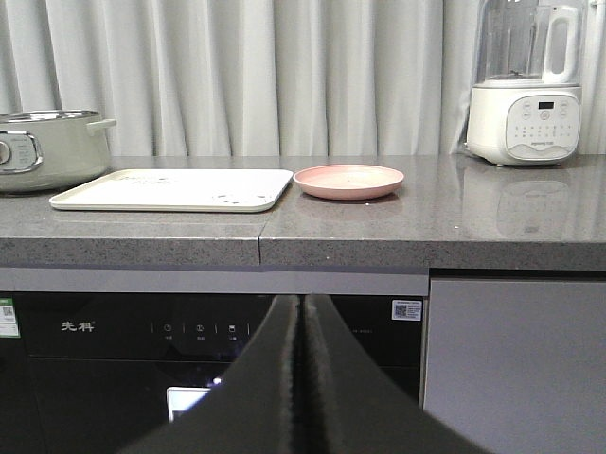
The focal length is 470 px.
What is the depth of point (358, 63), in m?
1.17
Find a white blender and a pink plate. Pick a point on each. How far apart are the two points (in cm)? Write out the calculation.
White blender: pixel (525, 109), depth: about 95.6 cm
Pink plate: pixel (339, 177), depth: about 92.8 cm
Offset across the image: about 40.3 cm
Depth offset = 95.6 - 92.8 = 2.8 cm
Total distance = sqrt(offset across the image^2 + depth offset^2) = sqrt(40.3^2 + 2.8^2) = 40.4 cm
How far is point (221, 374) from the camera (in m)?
0.71
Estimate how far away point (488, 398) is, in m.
0.68
